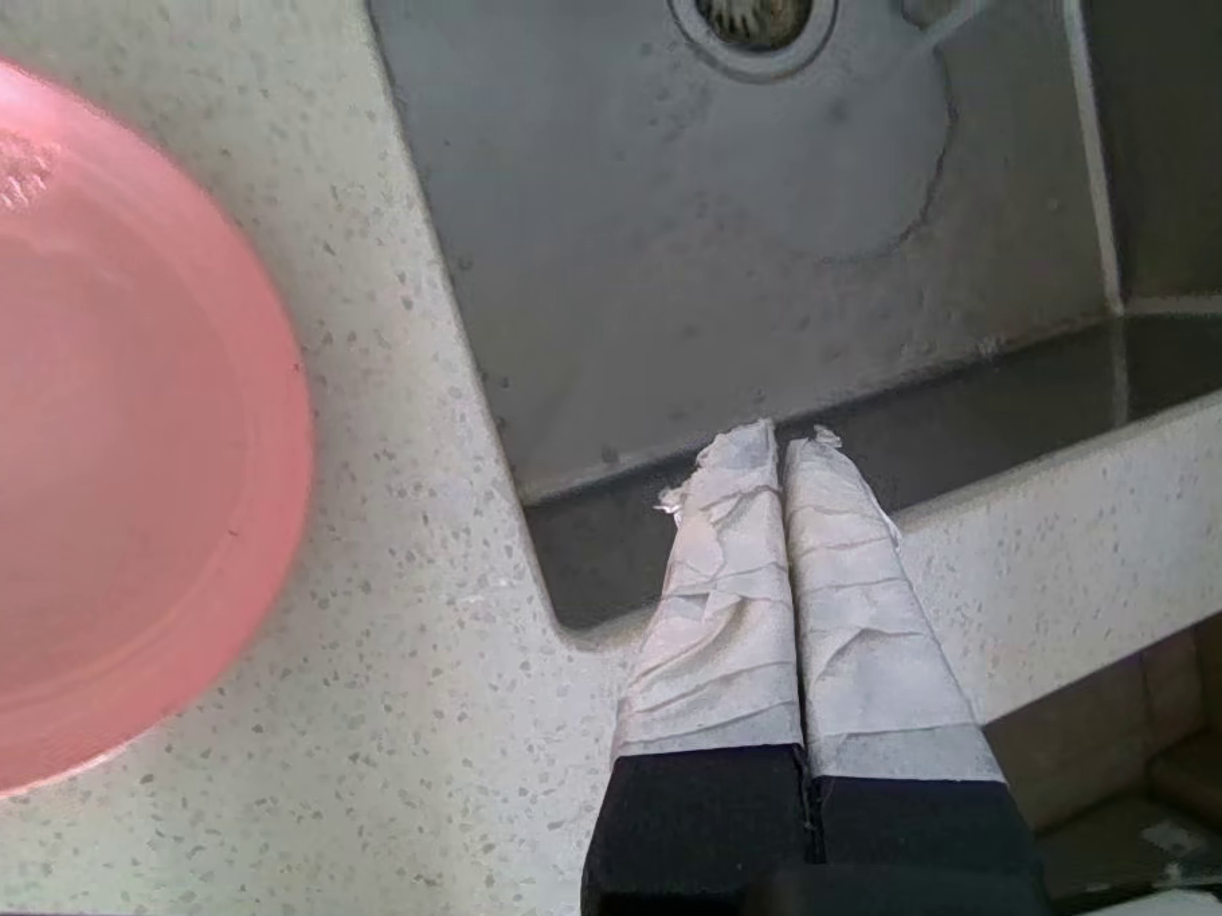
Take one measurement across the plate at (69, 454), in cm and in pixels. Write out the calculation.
Actual size ≈ 17.9 cm
Opposite edges: (69, 92), (69, 772)
Apparent size = 772 - 92 = 680 px
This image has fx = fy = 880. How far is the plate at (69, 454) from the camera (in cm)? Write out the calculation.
Depth = focal length · actual size / apparent size = 880 · 17.9 / 680 = 23.2 cm
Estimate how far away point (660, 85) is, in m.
0.530
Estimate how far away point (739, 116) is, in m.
0.548
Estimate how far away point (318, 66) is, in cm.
26.7
